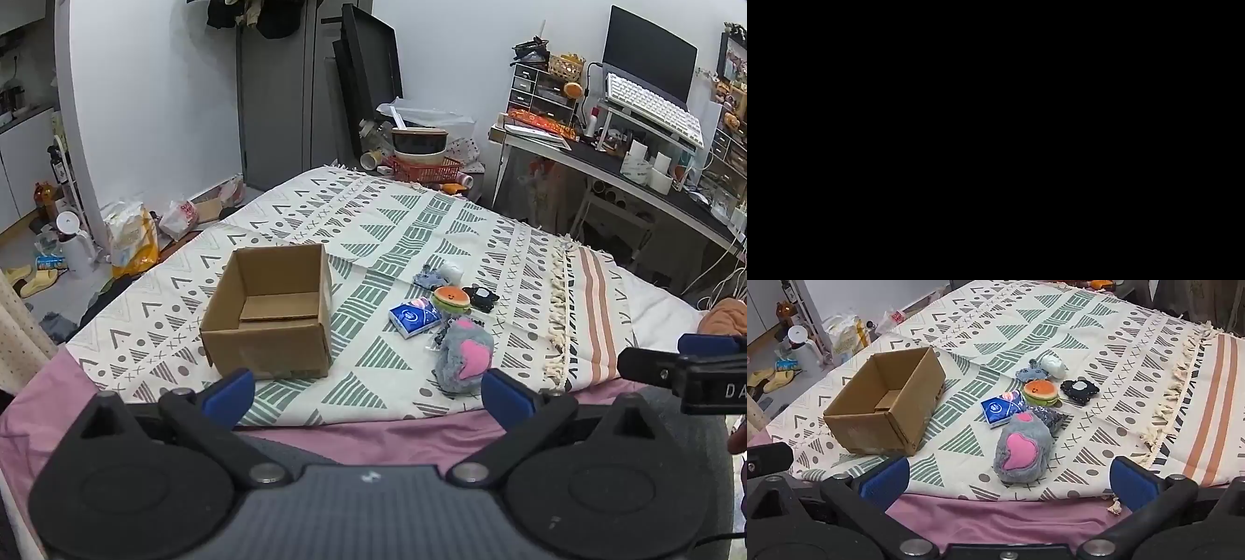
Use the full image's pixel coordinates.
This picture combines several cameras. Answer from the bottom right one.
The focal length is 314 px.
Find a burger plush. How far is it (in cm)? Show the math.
Position in the image: (1040, 392)
Opposite edges: (1021, 393), (1058, 393)
Size in pixels = 1058 − 1021 = 37 px
Actual size ≈ 6.0 cm
Distance = focal length × actual size ÷ size in pixels = 314 × 6.0 ÷ 37 = 50.9 cm
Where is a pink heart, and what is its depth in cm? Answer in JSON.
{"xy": [1021, 450], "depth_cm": 39.8}
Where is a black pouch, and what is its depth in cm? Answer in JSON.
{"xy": [1080, 390], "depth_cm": 53.2}
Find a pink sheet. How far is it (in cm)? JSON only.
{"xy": [1000, 515], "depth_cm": 40.3}
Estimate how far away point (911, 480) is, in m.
0.44
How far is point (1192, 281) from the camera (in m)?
0.87
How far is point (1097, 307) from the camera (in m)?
0.76
